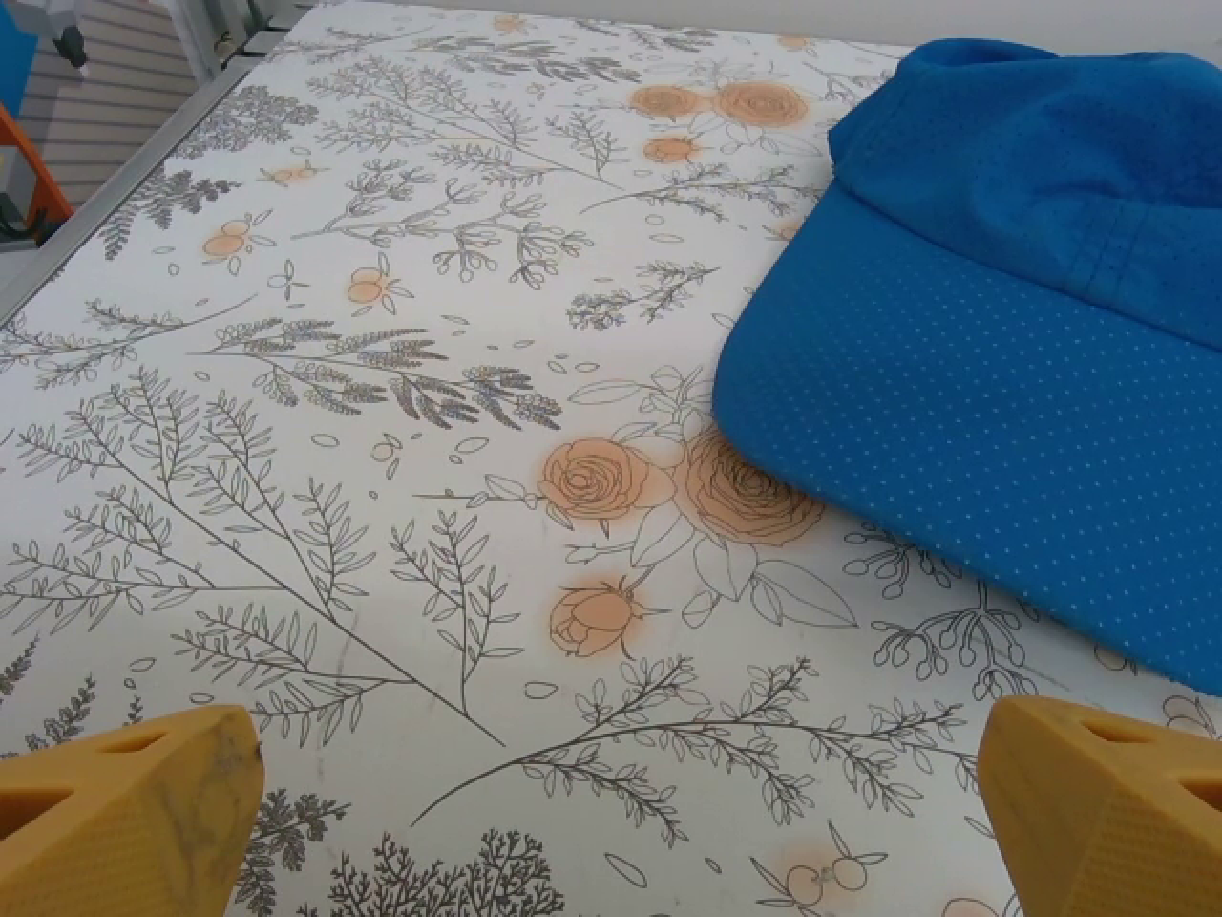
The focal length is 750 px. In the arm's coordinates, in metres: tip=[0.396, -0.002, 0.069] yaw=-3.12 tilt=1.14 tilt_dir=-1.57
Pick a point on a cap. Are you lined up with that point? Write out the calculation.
Cap: at (993, 325)
Spot straight below the gripper: (607, 855)
Error right in the image ≈ 0.094 m
Error up in the image ≈ 0.106 m
Image right, in the arm's axes = (cos(yaw), sin(yaw)) = (cos(-3.12), sin(-3.12)) = (-1.000, -0.022)
Image up, in the arm's axes = (-sin(yaw), cos(yaw)) = (0.022, -1.000)
Move = error right * image right + error up * image up = 0.094 * (-1.000, -0.022) + 0.106 * (0.022, -1.000) = (-0.092, -0.108) m
New position = tip + move = (0.396, -0.002) + (-0.092, -0.108) = (0.304, -0.110) m
Length of the move = sqrt((-0.092)^2 + (-0.108)^2) = 0.142 m
Lined up (within 0.02 m)? 0.142 >= 0.02, so no
